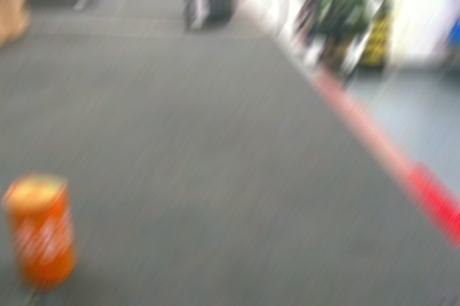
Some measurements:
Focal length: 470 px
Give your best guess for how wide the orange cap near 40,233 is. 4.2 cm
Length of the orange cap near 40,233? 8.9 cm
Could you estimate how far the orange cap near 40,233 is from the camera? 36.4 cm
